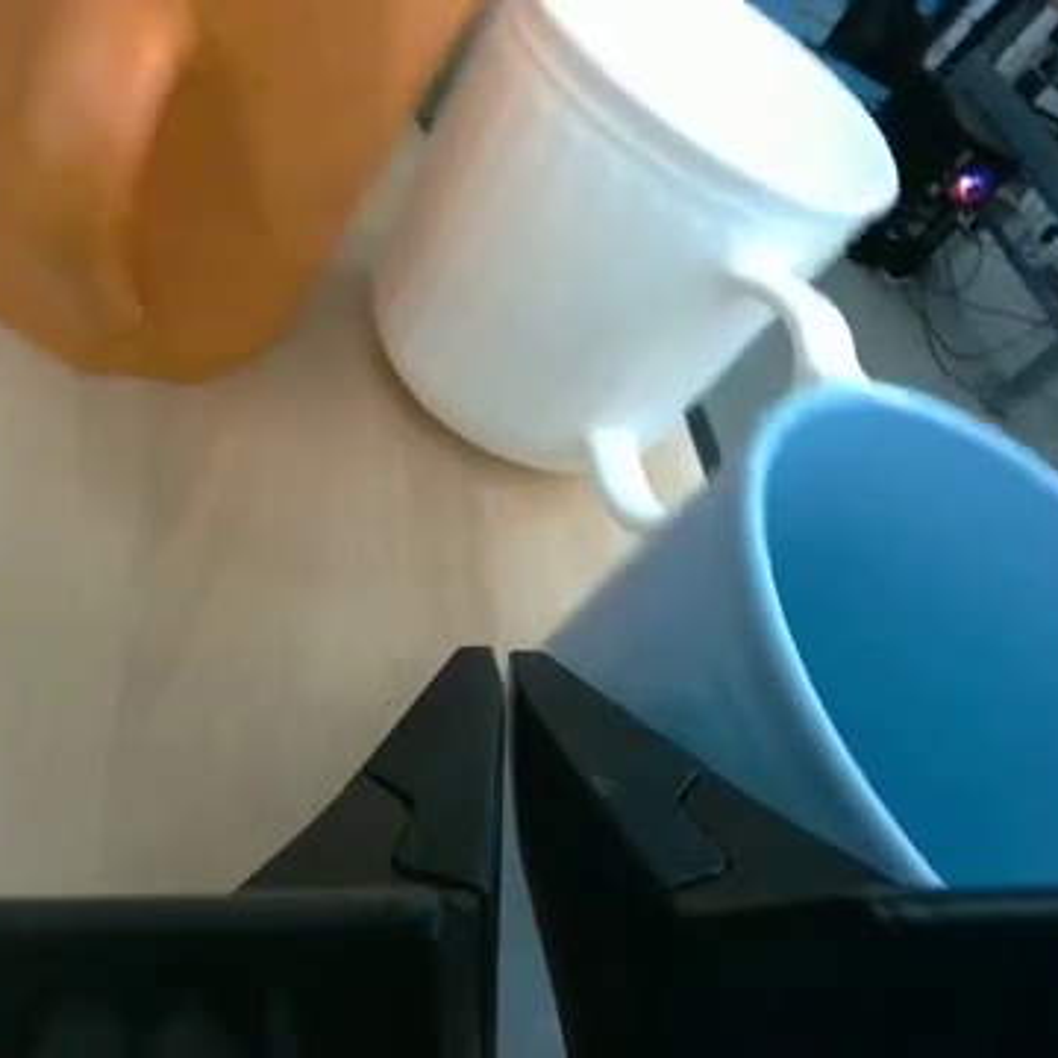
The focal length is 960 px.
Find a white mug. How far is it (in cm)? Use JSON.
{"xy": [656, 174], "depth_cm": 16.0}
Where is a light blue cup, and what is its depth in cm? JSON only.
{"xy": [891, 627], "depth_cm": 14.9}
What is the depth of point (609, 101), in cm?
15.7
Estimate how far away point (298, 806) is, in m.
0.157
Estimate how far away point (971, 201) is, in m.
3.038
